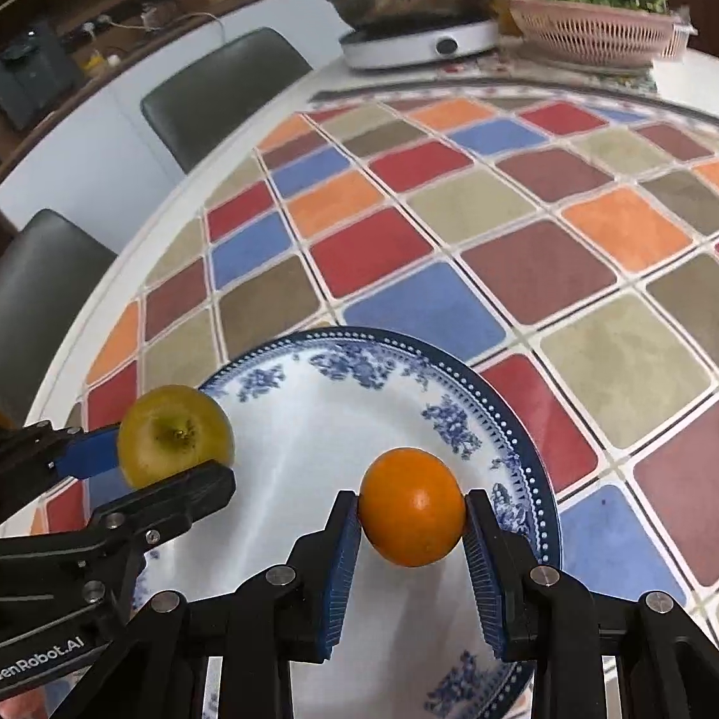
Q1. Name the side of the apple located at (176,427) where the orange located at (410,496) isn't, right or left.
A1. left

Q2. Moving the orange located at (410,496) only sideways to close the gap with the apple located at (176,427), does it go right or left?
A2. left

